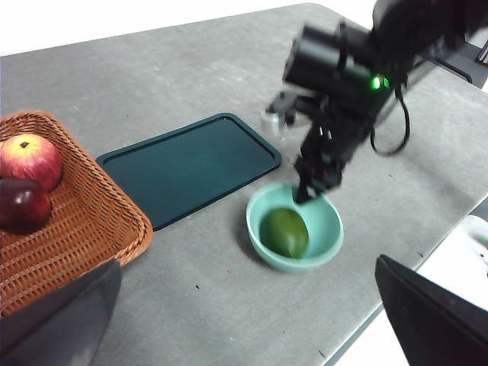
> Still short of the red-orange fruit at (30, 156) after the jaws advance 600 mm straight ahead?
no
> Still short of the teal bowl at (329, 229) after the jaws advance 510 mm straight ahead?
no
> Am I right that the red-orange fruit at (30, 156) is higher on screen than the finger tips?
Yes.
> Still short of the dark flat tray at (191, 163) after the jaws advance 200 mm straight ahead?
yes
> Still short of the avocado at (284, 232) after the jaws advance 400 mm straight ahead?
no
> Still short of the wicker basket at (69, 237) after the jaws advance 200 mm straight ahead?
yes
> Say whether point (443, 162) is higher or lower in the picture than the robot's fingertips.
Point (443, 162) is higher in the picture.
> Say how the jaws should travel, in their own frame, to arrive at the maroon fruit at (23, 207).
Using the gripper's own axes, the move from the fingertips to the maroon fruit at (23, 207) is 253 mm left, 90 mm down and 249 mm forward.
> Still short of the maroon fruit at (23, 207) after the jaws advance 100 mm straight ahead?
yes
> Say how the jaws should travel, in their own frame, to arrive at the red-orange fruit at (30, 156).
You'd move 265 mm left, 45 mm down and 298 mm forward.
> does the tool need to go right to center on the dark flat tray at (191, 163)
no
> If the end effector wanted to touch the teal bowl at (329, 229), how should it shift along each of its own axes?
In the end effector's own frame, reaching the teal bowl at (329, 229) takes a move of 103 mm right, 143 mm down and 295 mm forward.
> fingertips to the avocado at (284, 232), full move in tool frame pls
The fingertips will meet the avocado at (284, 232) after a gripper-frame move of 42 mm right, 139 mm down and 280 mm forward.
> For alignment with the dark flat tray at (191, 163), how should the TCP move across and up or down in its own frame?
The in-plane displacement from the gripper axis to the dark flat tray at (191, 163) amounts to 94 mm left and 93 mm down.
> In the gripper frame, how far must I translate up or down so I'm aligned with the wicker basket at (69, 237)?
The TCP, moving up or down in the gripper's frame to center on the wicker basket at (69, 237), needs to go 139 mm down.
